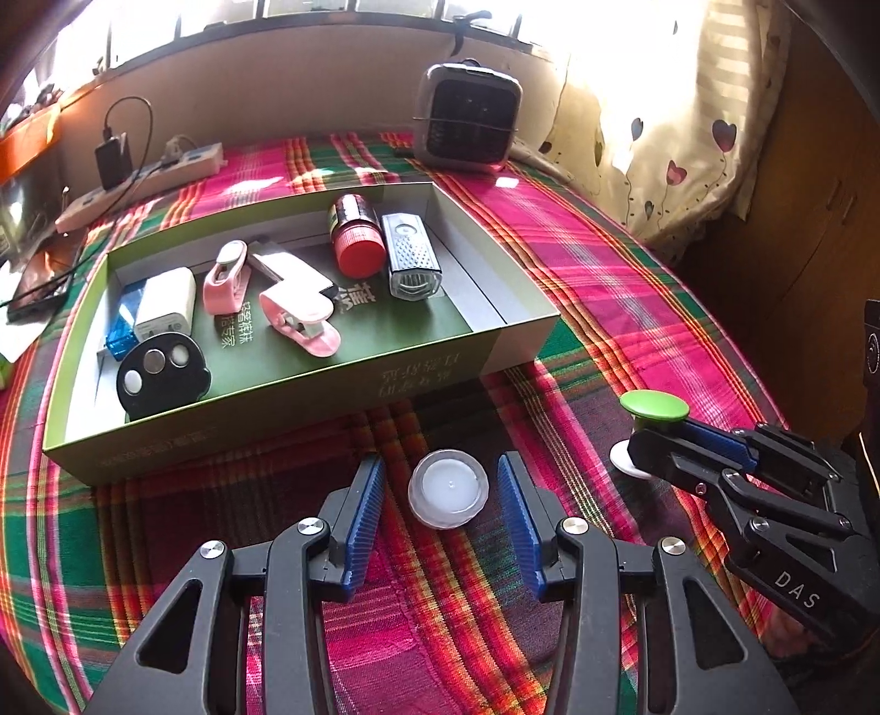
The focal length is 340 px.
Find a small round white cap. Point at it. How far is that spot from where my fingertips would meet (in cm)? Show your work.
Where the fingertips would meet: at (438, 462), depth ~ 13.1 cm
Small round white cap: at (449, 487), depth ~ 11.1 cm
Ahead = object depth - fingertip depth = 11.1 - 13.1 = -2.0 cm
Right of the fingertips ~ 0.4 cm
Down from the fingertips ~ 0.4 cm
Straight-line distance = sqrt(ahead**2 + right**2 + down**2) = sqrt((-2.0)**2 + 0.4**2 + 0.4**2) = 2.1 cm
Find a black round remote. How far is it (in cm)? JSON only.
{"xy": [163, 377], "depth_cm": 10.7}
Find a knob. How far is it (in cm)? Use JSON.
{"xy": [655, 410], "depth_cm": 11.6}
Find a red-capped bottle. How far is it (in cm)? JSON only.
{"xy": [358, 237], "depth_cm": 16.8}
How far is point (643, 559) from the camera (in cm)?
6.4
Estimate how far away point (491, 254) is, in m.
0.184
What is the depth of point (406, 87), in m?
0.391
